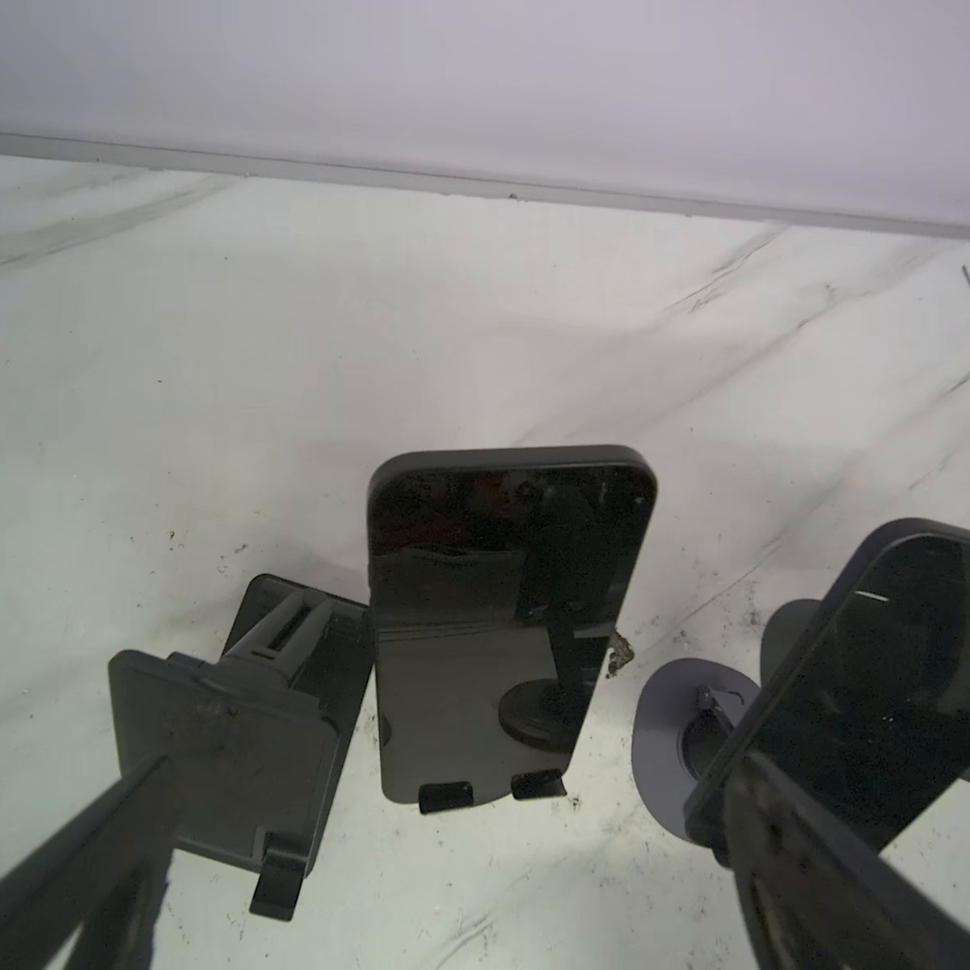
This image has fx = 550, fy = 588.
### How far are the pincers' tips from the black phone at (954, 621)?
My estimate: 153 mm.

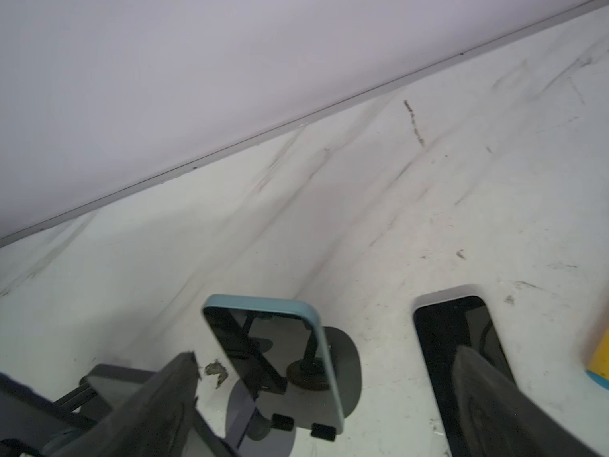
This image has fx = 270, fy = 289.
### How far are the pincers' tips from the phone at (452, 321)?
My estimate: 210 mm.

